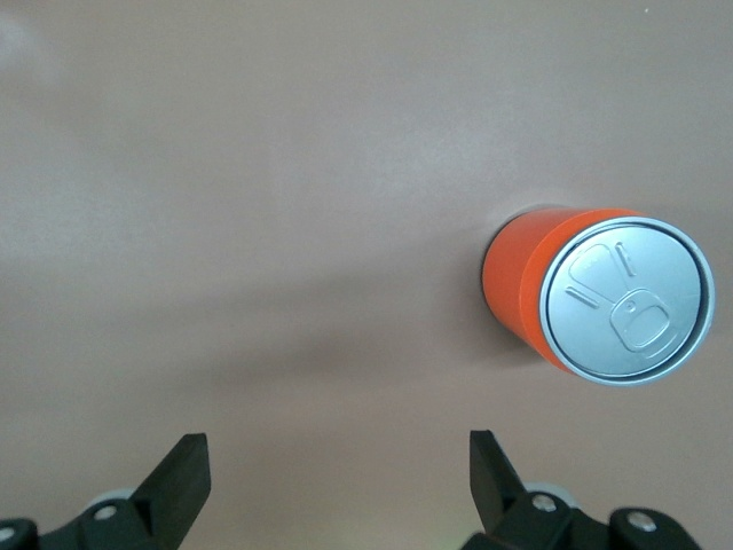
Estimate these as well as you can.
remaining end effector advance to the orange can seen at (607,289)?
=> 253 mm
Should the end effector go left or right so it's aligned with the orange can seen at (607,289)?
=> right
